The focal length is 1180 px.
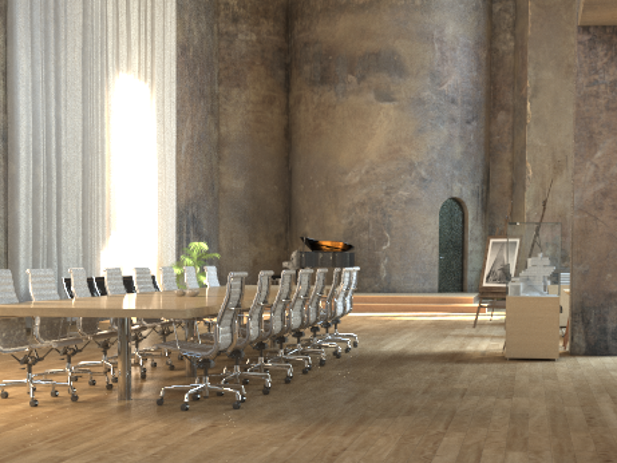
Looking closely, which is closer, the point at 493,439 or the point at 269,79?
the point at 493,439

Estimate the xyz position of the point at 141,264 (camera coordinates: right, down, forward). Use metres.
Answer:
(-3.18, 0.64, 22.53)

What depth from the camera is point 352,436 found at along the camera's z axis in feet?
24.1

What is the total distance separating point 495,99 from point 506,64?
2.88 feet

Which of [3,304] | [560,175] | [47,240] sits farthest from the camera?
[560,175]

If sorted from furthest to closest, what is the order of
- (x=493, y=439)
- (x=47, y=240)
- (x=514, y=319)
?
1. (x=47, y=240)
2. (x=514, y=319)
3. (x=493, y=439)

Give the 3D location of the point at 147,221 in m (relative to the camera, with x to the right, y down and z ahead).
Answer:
(-3.10, -0.17, 22.93)

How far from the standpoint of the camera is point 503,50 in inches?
1153

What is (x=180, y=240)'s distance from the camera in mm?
25600

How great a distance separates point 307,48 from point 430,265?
608cm

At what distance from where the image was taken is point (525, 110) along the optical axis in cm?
2848

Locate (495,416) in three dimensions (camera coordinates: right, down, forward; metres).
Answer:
(1.34, 1.33, 8.32)

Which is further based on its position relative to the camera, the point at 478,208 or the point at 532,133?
the point at 478,208

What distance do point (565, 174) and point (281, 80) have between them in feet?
35.7

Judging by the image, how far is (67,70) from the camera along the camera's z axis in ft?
62.7

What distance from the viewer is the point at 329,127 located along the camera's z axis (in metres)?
28.4

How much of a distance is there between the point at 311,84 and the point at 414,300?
646 cm

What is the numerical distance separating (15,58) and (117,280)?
6.59m

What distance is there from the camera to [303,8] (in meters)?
29.2

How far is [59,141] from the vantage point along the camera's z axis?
18.7 metres

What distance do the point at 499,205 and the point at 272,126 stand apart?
235 inches

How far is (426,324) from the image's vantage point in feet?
66.7

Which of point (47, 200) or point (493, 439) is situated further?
point (47, 200)
